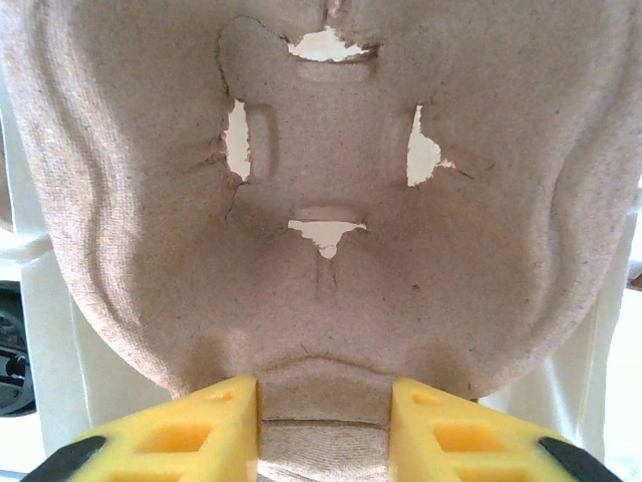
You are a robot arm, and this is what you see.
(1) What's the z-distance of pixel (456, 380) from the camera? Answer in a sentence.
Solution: Seen from the camera, pixel (456, 380) lies at a depth of 3.5 inches.
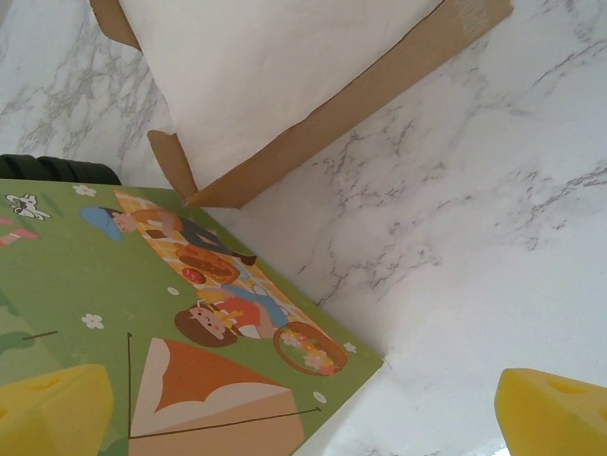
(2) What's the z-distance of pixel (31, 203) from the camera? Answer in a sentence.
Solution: Seen from the camera, pixel (31, 203) lies at a depth of 7.6 inches.
